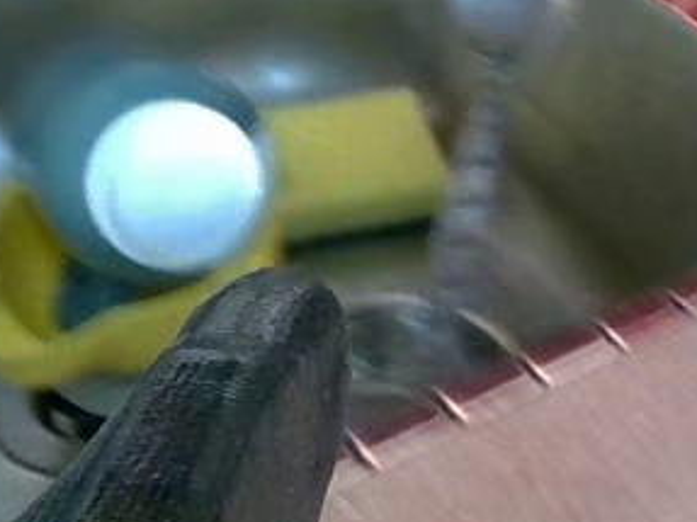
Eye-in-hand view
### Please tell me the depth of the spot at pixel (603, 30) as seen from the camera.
0.352 m.

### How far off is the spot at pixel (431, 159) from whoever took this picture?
0.447 m.

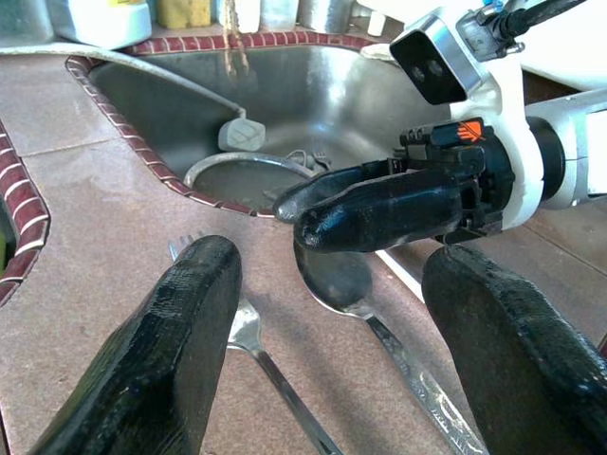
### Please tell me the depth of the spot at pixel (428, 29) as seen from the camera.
0.178 m.

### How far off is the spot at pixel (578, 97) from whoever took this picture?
0.200 m.

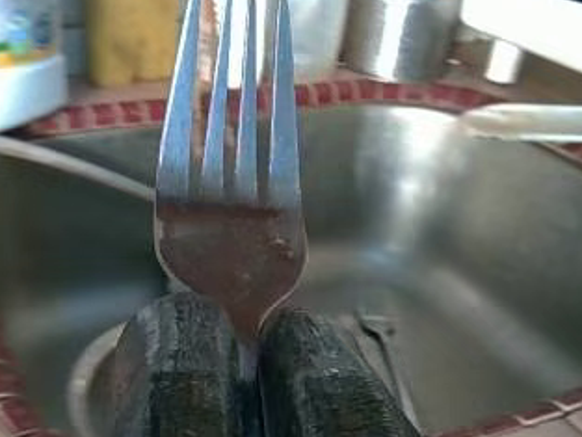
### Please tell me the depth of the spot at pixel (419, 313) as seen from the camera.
0.607 m.

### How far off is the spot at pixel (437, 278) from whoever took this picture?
0.622 m.

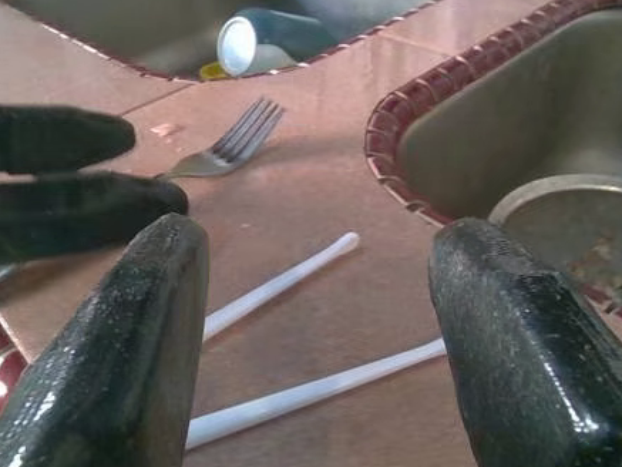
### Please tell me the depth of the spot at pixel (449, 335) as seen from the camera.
0.096 m.

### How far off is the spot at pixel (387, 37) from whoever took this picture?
0.380 m.

